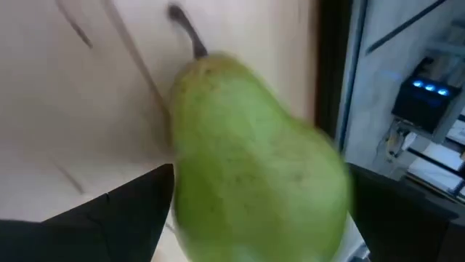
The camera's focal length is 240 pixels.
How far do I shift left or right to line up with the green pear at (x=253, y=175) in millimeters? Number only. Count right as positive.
-4

